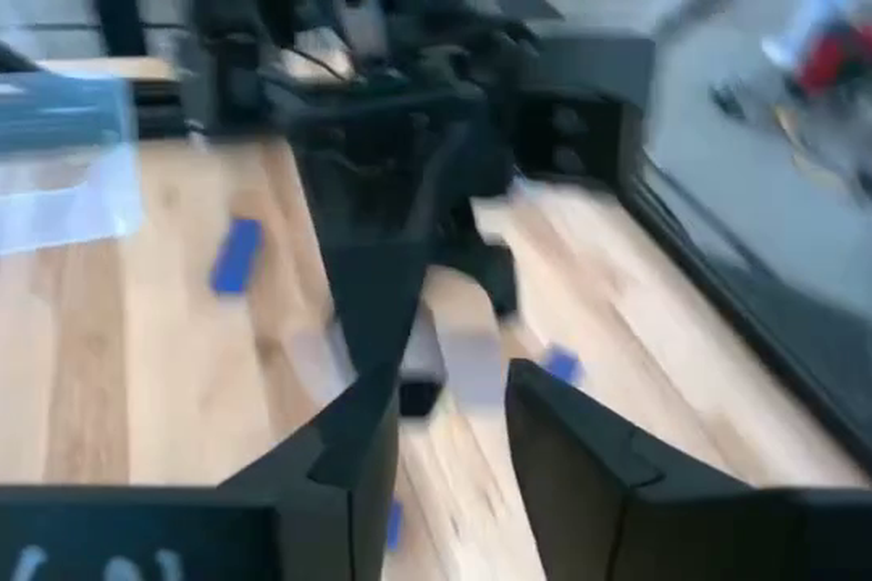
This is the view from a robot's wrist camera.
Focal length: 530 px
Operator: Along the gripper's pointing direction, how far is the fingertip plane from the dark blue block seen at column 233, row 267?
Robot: ~31.0 cm.
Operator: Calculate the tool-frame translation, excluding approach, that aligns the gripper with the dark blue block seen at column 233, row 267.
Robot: 14.9 cm to the left and 7.4 cm down.
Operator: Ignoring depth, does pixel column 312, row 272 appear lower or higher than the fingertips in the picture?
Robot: Higher.
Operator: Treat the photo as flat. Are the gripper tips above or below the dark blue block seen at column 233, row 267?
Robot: Below.
